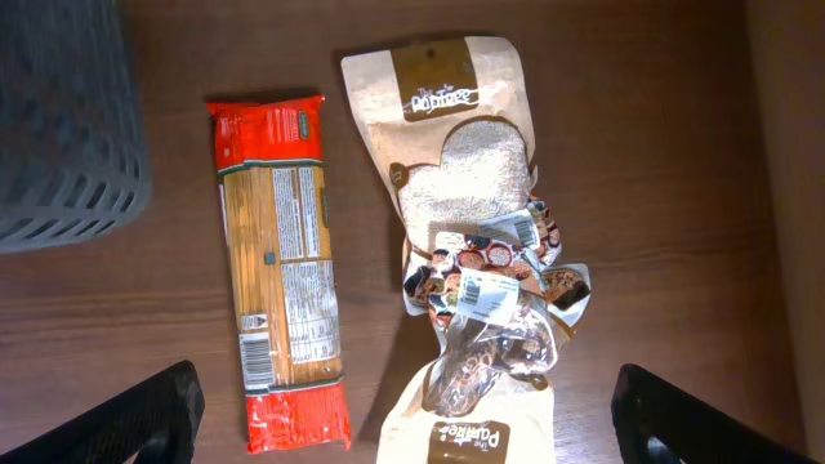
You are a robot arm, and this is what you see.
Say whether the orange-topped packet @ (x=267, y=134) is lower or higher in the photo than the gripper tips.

In the photo, the orange-topped packet @ (x=267, y=134) appears higher than the gripper tips.

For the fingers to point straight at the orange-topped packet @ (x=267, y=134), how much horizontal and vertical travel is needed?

Before approaching the orange-topped packet @ (x=267, y=134), the arm must first move 11.7 cm left and 0.1 cm up.

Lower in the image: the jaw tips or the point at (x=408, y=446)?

In the image, the point at (x=408, y=446) appears lower than the jaw tips.

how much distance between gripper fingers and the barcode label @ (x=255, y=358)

The separation between the fingertips and the barcode label @ (x=255, y=358) measures 27.3 cm.

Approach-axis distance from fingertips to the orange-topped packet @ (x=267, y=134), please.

The approach depth from the fingertips to the orange-topped packet @ (x=267, y=134) is about 27.0 cm.

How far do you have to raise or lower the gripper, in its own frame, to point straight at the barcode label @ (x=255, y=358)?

The gripper's vertical error to the barcode label @ (x=255, y=358), expressed in its own frame, is 15.8 cm down.

